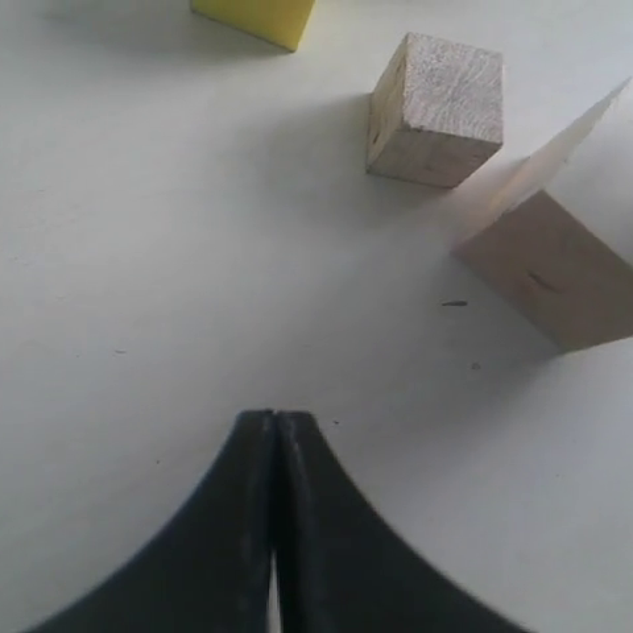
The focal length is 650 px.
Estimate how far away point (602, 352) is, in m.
0.336
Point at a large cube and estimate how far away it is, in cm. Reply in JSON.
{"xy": [595, 238], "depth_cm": 25.6}
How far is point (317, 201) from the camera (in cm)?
32.8
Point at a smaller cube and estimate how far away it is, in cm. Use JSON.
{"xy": [438, 106], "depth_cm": 29.3}
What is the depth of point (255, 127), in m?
0.332
